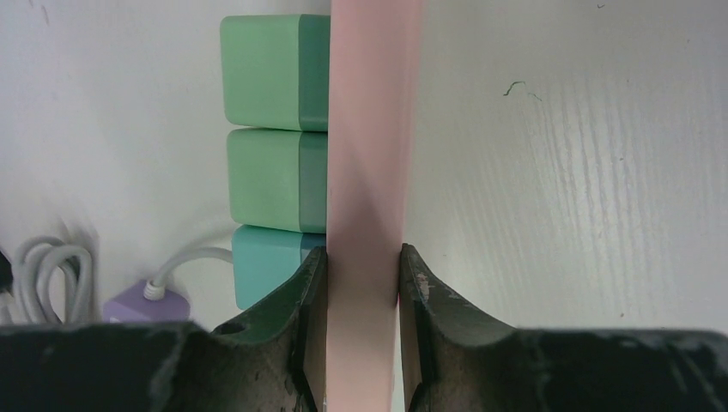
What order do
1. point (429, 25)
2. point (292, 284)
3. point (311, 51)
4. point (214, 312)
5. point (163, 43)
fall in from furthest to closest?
1. point (214, 312)
2. point (163, 43)
3. point (429, 25)
4. point (311, 51)
5. point (292, 284)

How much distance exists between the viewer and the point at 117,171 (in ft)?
0.859

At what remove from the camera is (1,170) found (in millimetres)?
291

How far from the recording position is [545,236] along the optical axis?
19.8cm

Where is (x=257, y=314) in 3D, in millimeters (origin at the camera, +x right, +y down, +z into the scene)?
(-25, 24, 82)

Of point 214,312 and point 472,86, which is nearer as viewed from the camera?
point 472,86

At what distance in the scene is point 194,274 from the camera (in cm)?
27.1

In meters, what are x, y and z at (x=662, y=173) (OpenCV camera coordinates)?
(0.140, -0.016, 0.176)

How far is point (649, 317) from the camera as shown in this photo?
0.196 m

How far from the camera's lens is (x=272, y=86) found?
0.445ft

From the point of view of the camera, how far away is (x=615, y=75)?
16.9cm

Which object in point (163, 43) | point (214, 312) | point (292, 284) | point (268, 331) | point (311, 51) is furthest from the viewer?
point (214, 312)

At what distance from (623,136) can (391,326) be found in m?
0.143

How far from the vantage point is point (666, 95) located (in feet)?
0.547

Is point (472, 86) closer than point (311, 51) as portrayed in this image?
No

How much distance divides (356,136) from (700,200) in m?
0.172

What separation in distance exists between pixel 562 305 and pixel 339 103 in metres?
0.172

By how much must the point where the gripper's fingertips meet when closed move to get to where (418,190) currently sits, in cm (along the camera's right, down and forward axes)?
(2.9, -2.8, 6.0)

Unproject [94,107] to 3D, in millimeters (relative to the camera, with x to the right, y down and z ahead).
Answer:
(-188, -68, 251)

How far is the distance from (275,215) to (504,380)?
12.1 centimetres

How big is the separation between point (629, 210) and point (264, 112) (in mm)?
179

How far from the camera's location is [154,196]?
26.0 cm

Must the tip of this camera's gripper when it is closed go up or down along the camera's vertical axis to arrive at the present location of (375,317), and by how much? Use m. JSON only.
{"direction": "down", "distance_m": 0.021}

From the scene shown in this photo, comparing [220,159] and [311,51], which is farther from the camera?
[220,159]

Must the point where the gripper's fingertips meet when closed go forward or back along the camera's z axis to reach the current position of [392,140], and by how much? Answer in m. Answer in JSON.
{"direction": "back", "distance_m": 0.032}

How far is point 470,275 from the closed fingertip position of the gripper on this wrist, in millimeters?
92

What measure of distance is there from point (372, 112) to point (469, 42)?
0.315ft
